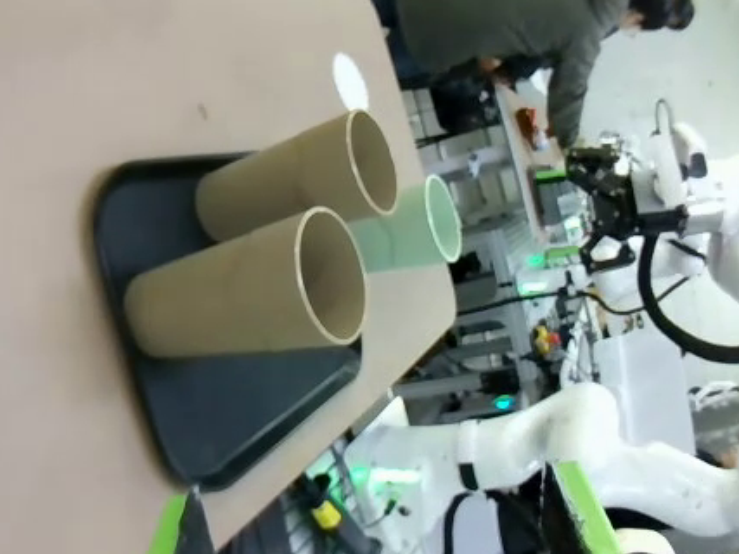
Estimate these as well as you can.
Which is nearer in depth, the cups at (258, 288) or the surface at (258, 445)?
The cups at (258, 288).

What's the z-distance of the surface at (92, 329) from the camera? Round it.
Approx. 0.38 m.

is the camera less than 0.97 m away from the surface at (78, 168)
Yes.

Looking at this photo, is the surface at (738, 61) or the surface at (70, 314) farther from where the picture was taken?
The surface at (738, 61).

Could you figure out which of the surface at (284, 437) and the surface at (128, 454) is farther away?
The surface at (284, 437).

